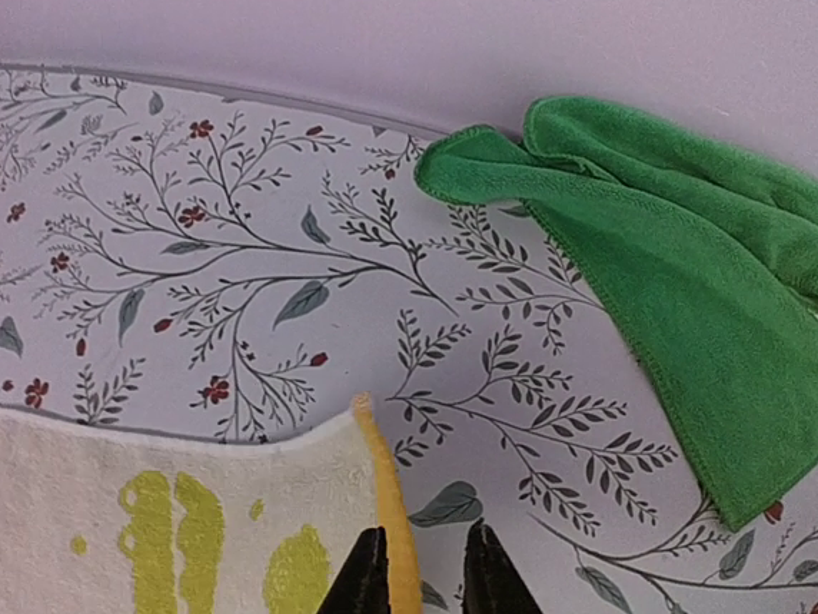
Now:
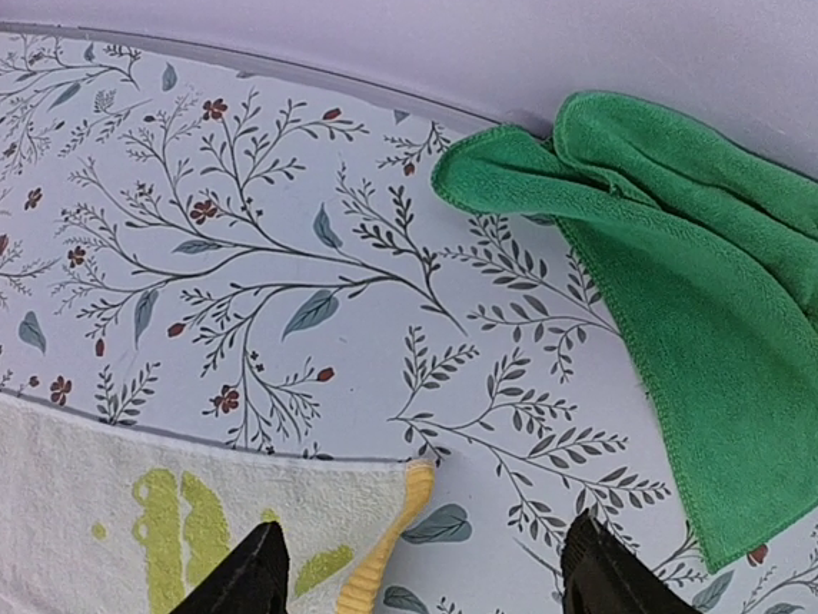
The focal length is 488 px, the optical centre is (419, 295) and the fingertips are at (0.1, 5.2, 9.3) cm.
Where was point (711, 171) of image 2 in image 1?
[668, 154]
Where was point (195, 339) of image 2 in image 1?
[182, 333]
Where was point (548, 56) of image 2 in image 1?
[512, 67]
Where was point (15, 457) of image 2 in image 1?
out of view
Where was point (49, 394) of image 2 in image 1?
[23, 397]
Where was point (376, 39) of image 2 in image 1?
[355, 64]
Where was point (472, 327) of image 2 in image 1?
[462, 307]
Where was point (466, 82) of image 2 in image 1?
[437, 102]
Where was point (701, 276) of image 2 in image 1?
[672, 251]
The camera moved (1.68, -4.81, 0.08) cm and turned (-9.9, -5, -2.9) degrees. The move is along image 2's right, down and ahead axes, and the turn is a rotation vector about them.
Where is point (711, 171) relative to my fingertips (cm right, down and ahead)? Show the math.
Same point in image 1: (668, 154)
Lens distortion: significant, but it mostly cancels in the depth
Corrected for the turn = (668, 154) rotated by (9.9, 5, 2.9) degrees = (754, 62)
Shift in y = 62 - 171 = -109 px
Pixels from centre = 62 - 295 = -233 px
Depth = (focal length * move down - pixels from centre * move ahead) / shift = (488 * (-4.81) - (-233) * 0.08) / (-109) = (-2347.28 - (-18.64)) / (-109) = -2328.64 / (-109) = 21.4 cm
Right of the camera: about 15.0 cm
Down from the camera: about -6.4 cm
From the fingertips = (right, down, depth) - fingertips = (15.0, -6.4, 21.4) - (0.1, 5.2, 9.3) = (14.9, -11.6, 12.1) cm
Would closing now pinch that exact spot? no
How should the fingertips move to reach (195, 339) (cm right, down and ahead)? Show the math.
Same point in image 1: (182, 333)
Lens distortion: significant, but it mostly cancels in the depth
Corrected for the turn = (182, 333) rotated by (9.9, 5, 2.9) degrees = (233, 238)
Shift in y = 238 - 339 = -101 px
Pixels from centre = 238 - 295 = -57 px
Depth = (focal length * move down - pixels from centre * move ahead) / shift = (488 * (-4.81) - (-57) * 0.08) / (-101) = (-2347.28 - (-4.56)) / (-101) = -2342.72 / (-101) = 23.2 cm
Right of the camera: about -11.6 cm
Down from the camera: about 2.3 cm
From the fingertips = (right, down, depth) - fingertips = (-11.6, 2.3, 23.2) - (0.1, 5.2, 9.3) = (-11.7, -2.9, 13.9) cm
Would closing now pinch that exact spot? no
